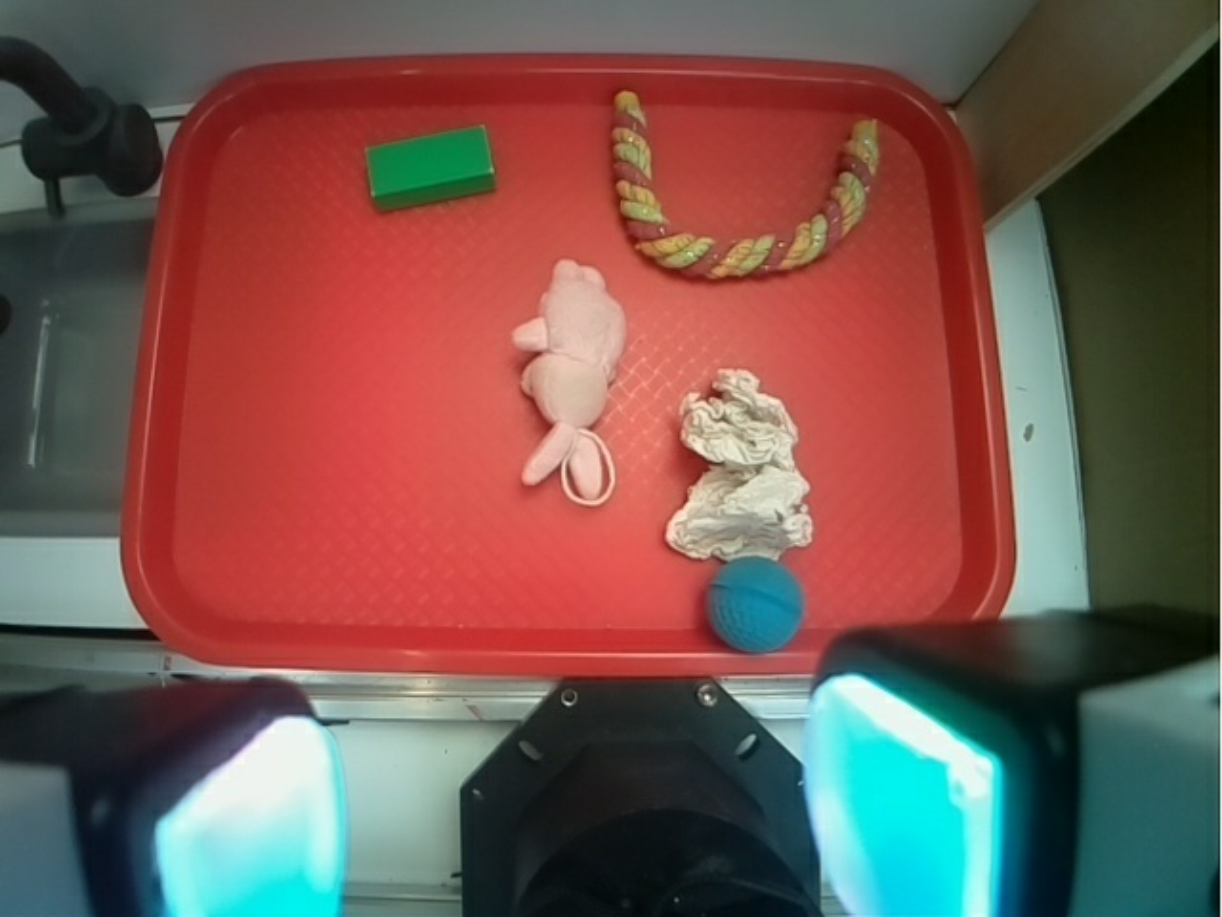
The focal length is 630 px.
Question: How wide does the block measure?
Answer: 3.3 centimetres

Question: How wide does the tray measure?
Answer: 40.7 centimetres

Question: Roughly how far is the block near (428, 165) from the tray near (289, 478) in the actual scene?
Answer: 16.4 centimetres

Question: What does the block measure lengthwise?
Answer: 6.0 centimetres

